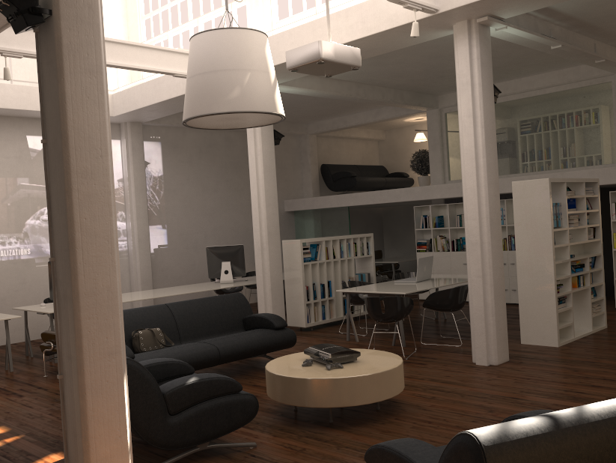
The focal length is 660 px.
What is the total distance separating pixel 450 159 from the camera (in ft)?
57.4

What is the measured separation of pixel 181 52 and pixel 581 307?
841 cm

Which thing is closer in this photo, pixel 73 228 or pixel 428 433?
pixel 73 228

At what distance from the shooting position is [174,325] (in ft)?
32.8

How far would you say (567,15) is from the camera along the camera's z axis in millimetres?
10953

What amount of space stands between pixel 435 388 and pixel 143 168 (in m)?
10.4

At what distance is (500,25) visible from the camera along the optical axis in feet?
32.2

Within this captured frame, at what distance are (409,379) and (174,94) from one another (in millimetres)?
7761

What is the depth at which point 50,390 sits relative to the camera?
9.67m

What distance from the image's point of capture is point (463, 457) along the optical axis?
3.34 metres

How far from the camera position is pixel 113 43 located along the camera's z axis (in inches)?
430

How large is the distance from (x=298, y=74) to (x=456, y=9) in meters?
3.94

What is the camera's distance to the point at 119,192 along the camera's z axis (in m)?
16.4

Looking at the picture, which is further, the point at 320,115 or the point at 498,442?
the point at 320,115

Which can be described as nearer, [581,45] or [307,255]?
[581,45]

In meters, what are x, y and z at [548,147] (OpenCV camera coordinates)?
(5.60, -1.95, 15.70)

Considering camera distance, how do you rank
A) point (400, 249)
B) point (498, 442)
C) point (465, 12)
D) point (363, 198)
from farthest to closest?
point (400, 249)
point (363, 198)
point (465, 12)
point (498, 442)

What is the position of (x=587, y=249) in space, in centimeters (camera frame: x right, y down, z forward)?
(510, 34, 1232)

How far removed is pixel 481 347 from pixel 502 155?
7963 mm

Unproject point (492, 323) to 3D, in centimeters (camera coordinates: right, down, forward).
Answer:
(267, 133, 968)

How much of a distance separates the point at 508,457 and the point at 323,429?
160 inches

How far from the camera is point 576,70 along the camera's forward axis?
49.1ft

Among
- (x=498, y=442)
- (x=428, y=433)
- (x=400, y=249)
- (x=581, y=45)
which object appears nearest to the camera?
(x=498, y=442)
